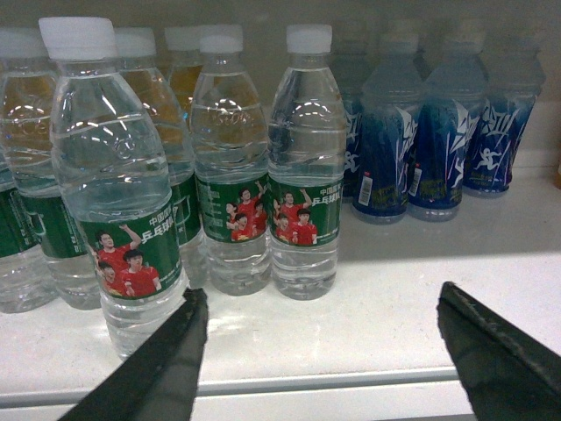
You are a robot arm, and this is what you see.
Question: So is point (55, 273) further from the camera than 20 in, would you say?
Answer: No

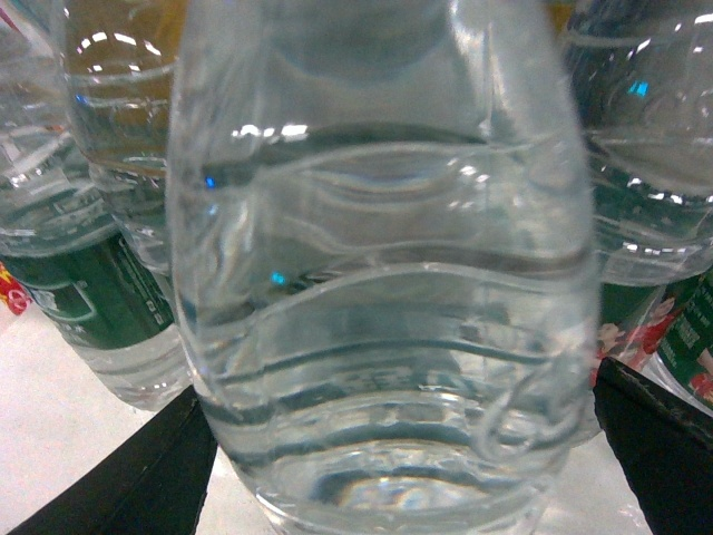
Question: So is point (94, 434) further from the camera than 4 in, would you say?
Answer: Yes

